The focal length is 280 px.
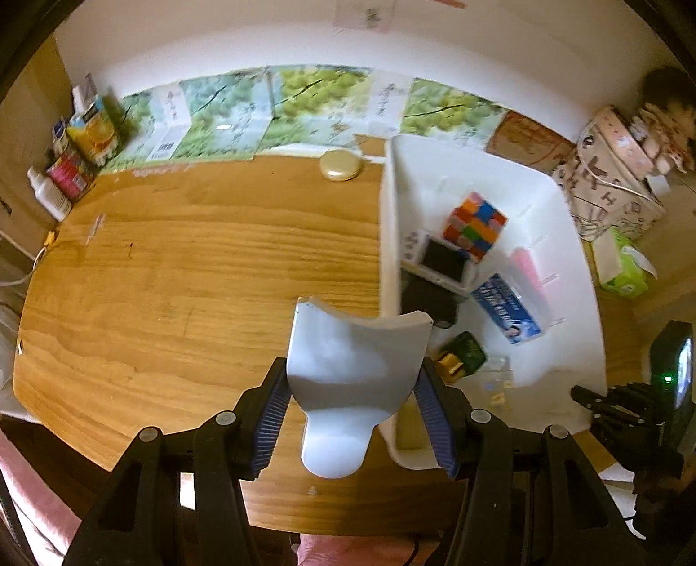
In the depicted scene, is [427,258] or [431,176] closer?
[427,258]

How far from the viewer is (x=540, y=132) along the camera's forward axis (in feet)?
1.112

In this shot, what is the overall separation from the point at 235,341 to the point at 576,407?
0.386 meters

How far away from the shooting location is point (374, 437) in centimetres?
23.2

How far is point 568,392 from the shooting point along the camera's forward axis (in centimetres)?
22.7

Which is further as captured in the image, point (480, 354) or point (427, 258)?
point (427, 258)

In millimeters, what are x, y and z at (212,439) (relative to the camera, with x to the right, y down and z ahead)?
(-39, 44, 63)

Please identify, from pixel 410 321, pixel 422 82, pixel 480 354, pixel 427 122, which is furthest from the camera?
pixel 427 122

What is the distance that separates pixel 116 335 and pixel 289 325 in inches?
8.71

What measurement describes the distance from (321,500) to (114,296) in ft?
1.099

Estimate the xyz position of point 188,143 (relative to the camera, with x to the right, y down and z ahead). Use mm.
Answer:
(-263, -233, 360)

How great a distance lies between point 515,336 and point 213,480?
11.88 inches

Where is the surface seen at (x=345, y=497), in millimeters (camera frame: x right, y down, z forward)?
(-3, 204, 206)

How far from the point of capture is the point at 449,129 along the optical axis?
0.386 meters

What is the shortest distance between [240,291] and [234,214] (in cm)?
10.2

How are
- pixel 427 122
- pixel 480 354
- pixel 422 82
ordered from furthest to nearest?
1. pixel 427 122
2. pixel 422 82
3. pixel 480 354

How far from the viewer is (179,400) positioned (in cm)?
22.5

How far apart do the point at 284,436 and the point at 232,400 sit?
0.199 ft

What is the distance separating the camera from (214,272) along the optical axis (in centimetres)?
28.1

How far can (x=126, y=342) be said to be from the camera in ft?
0.783

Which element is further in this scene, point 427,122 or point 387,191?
point 427,122

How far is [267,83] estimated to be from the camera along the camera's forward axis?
325mm

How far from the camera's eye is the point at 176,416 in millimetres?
219
